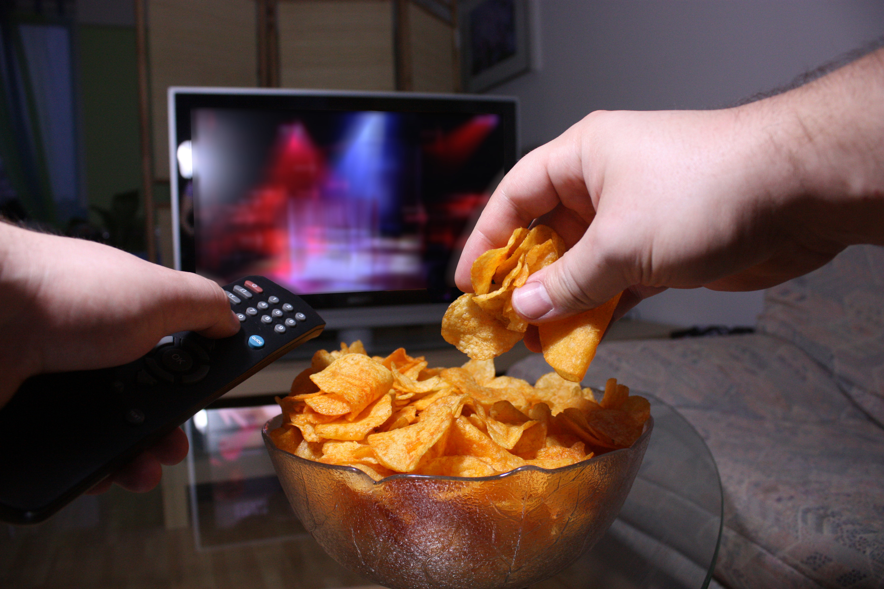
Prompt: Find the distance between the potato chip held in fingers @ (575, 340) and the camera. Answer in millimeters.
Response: 319 millimeters.

